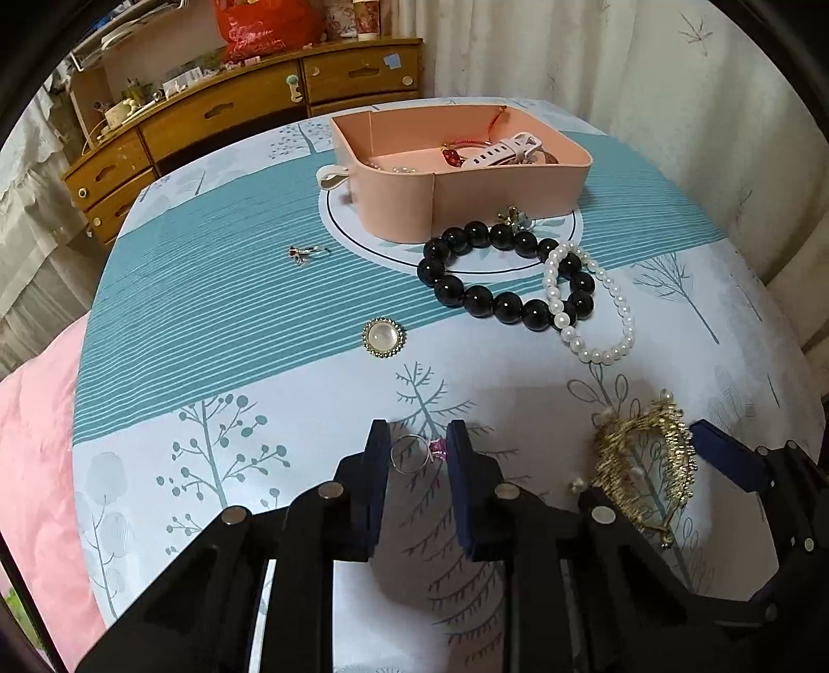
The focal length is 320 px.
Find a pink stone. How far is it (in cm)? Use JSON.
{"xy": [415, 452], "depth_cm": 12.7}
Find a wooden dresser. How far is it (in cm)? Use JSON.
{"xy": [233, 119], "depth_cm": 60.7}
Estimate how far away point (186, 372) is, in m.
0.144
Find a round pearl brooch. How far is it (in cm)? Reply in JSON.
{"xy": [384, 338], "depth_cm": 15.2}
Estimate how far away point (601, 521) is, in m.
0.060
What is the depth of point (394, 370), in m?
0.145
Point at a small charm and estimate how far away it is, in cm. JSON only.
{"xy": [513, 216], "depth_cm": 18.4}
